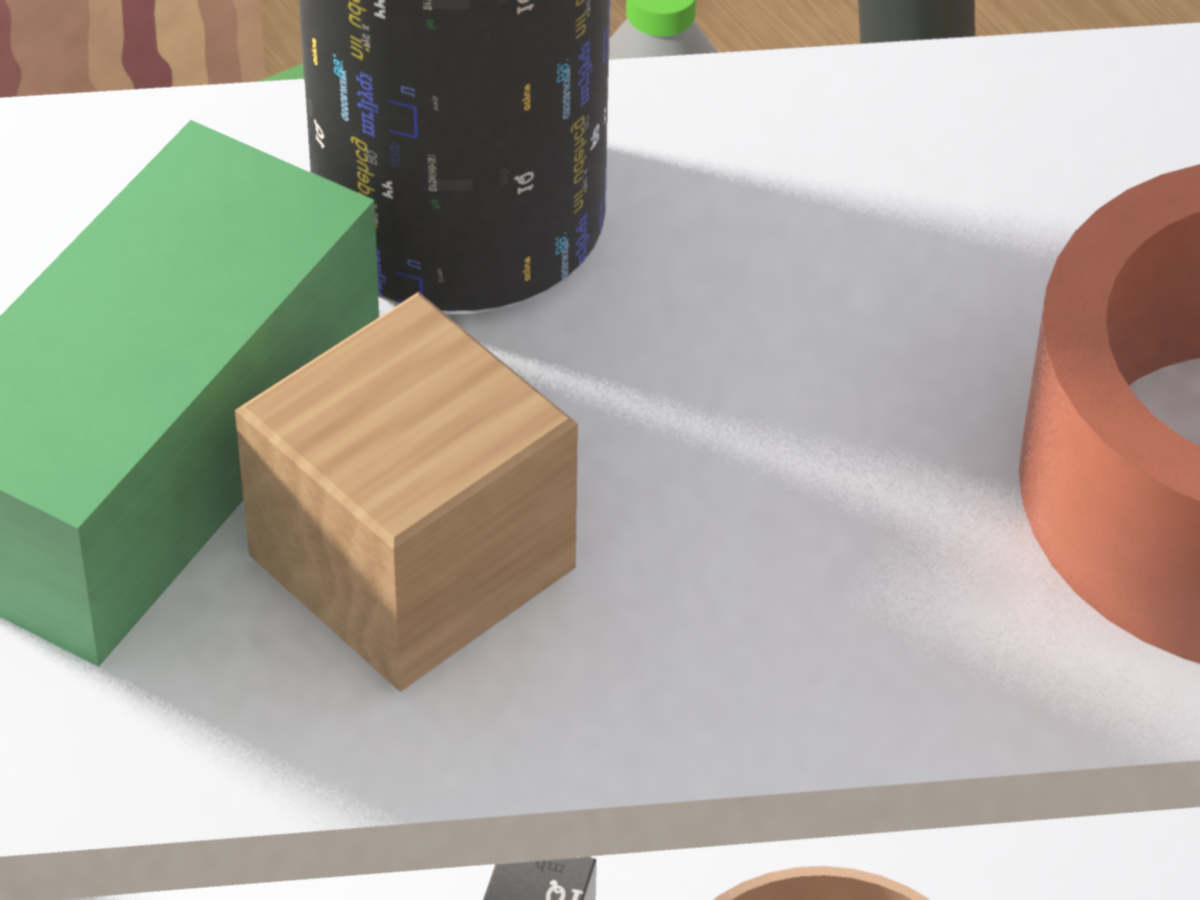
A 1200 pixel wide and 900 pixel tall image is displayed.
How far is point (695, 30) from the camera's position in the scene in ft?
5.064

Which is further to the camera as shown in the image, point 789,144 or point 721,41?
point 721,41

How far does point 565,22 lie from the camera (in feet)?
2.410

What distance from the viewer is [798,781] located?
710 millimetres

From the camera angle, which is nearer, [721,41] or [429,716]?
[429,716]

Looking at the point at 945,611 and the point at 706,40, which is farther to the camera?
the point at 706,40

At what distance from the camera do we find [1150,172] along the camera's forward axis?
825mm

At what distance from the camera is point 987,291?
79.9 centimetres

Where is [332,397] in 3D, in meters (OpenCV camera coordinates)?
(-0.053, -0.010, 0.711)

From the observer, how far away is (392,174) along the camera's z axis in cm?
75.8

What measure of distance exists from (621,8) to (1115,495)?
2.350 meters

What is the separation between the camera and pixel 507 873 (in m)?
0.966

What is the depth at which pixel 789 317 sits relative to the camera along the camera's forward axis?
2.602 ft

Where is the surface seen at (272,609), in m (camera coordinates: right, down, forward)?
(-0.068, 0.033, 0.737)

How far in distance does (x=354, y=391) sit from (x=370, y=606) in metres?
0.043

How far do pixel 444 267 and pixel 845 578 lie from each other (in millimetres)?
112
